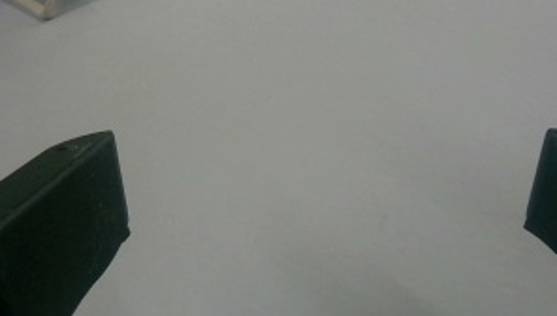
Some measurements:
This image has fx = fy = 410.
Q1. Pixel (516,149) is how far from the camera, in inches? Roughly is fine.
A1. 7 in

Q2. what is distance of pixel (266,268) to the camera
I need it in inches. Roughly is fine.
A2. 6 in

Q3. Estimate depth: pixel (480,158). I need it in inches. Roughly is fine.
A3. 7 in

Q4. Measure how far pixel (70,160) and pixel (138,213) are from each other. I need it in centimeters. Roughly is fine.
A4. 12 cm

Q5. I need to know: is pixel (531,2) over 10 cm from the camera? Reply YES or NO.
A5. YES

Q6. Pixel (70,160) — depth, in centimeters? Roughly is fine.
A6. 8 cm

